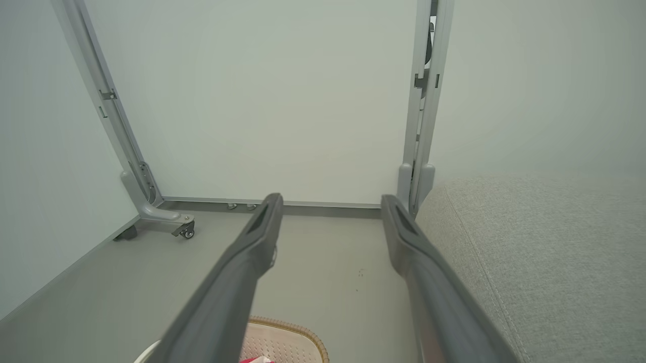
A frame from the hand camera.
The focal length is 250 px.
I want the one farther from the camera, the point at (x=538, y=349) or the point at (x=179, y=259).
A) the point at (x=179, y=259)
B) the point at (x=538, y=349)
A
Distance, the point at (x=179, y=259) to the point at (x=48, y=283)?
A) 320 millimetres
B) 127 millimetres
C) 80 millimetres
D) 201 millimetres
A
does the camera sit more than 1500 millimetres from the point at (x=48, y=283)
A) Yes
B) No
B
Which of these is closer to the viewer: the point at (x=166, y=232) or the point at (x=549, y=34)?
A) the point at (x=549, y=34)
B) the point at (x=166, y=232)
A
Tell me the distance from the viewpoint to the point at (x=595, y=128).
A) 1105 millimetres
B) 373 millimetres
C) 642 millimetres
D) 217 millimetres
C
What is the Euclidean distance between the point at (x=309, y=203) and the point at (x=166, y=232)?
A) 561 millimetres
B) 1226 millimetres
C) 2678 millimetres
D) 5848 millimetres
A
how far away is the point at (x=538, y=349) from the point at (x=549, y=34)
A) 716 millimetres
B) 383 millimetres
A
